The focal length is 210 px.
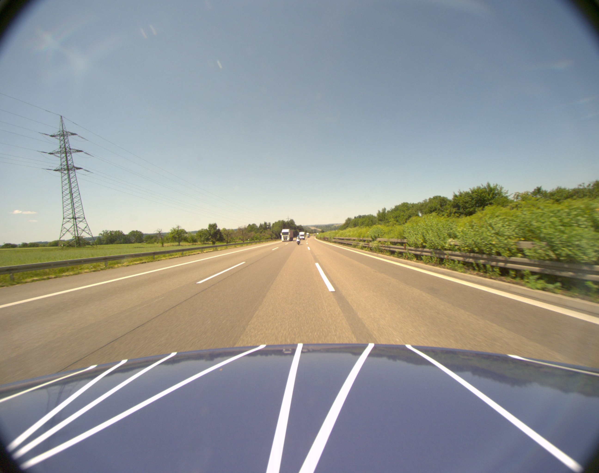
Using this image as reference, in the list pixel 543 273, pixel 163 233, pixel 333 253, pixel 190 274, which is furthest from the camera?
pixel 163 233

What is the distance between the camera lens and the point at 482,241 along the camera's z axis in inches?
253

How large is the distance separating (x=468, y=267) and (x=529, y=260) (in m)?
3.58

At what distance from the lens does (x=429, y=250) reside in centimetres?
919

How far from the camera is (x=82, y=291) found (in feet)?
23.8

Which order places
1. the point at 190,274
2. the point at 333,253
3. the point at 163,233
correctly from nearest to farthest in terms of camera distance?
the point at 190,274, the point at 333,253, the point at 163,233

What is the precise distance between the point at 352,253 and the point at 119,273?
1564 centimetres

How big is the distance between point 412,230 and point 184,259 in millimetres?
17086

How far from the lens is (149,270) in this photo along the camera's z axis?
39.9 feet

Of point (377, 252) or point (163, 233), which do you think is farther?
point (163, 233)

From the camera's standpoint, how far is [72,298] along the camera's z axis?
6.55 meters

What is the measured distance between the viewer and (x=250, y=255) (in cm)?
1965

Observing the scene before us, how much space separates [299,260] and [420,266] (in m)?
7.21

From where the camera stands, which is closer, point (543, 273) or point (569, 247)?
point (569, 247)

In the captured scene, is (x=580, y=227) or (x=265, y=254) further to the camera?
(x=265, y=254)

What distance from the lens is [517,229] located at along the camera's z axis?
5717 millimetres

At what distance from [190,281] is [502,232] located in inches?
412

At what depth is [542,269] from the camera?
193 inches

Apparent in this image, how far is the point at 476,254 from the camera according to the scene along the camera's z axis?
6.66 m

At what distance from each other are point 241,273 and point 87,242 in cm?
8282

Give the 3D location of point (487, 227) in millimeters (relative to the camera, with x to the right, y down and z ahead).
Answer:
(6304, -370, 7096)

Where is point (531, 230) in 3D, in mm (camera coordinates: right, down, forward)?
(5882, -214, 5350)

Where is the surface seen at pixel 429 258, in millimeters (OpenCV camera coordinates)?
(5694, 864, 9332)
